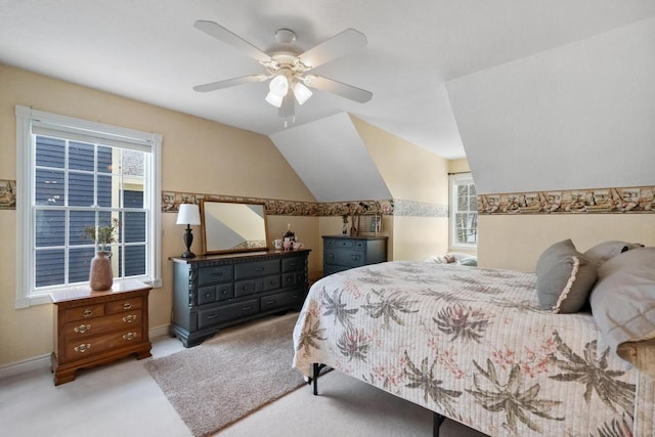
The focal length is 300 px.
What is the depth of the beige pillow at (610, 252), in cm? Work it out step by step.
Endpoints: (596, 264), (643, 244)
Actual size ≈ 32.0 cm
Size in the image = sqrt((643 - 596)^2 + (264 - 244)^2) = 51 px
Distance from the camera = focal length * actual size / size in the image = 300 * 32.0 / 51 = 188.2 cm
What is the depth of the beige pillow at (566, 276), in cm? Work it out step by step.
Endpoints: (567, 238), (567, 313)
Actual size ≈ 34.2 cm
Size in the image = 313 - 238 = 75 px
Distance from the camera = focal length * actual size / size in the image = 300 * 34.2 / 75 = 136.8 cm
